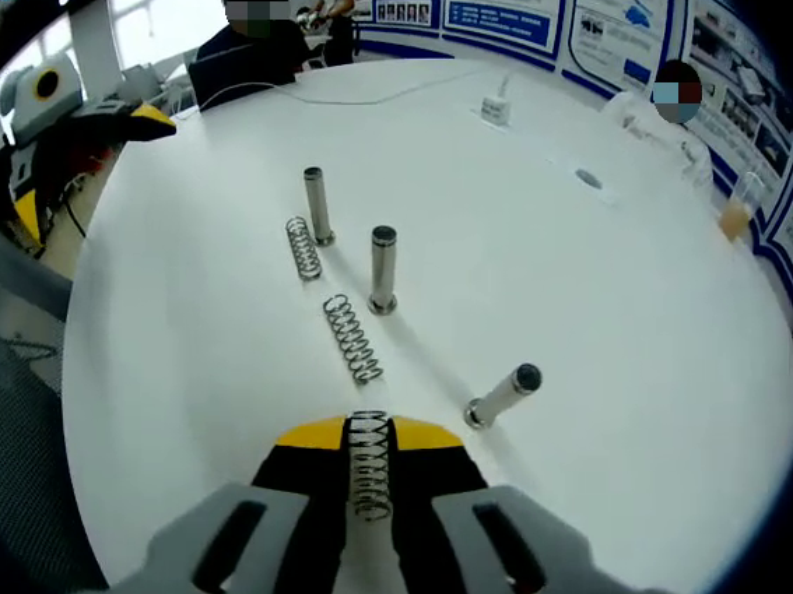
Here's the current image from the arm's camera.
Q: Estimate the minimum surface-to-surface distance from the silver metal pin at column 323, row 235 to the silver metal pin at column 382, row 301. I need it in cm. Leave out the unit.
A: 5.7
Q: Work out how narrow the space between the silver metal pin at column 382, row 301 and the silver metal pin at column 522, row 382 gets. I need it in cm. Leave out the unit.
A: 7.0
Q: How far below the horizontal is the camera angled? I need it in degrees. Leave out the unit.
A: 55
